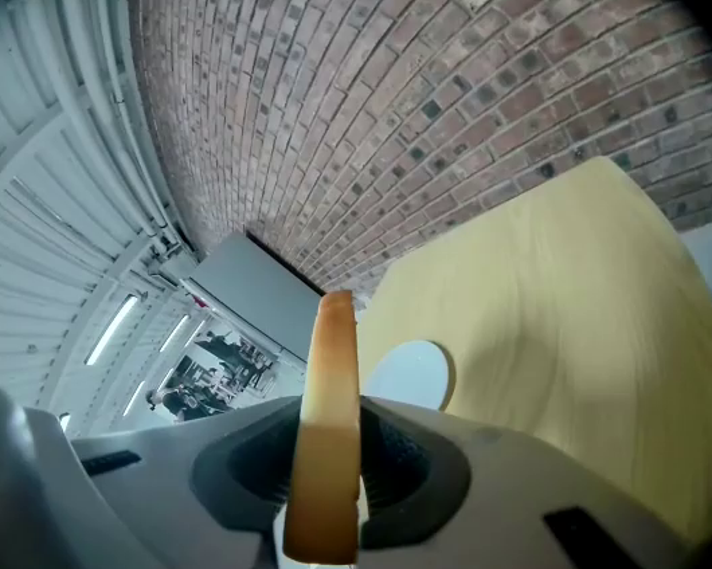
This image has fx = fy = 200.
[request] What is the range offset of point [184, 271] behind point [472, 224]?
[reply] 2705 mm
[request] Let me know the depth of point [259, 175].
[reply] 930 mm
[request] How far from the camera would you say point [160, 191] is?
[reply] 1500 mm
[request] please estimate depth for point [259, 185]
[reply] 1002 mm
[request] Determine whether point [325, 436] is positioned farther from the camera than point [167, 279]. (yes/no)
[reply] no
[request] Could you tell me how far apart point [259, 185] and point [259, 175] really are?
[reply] 83 mm
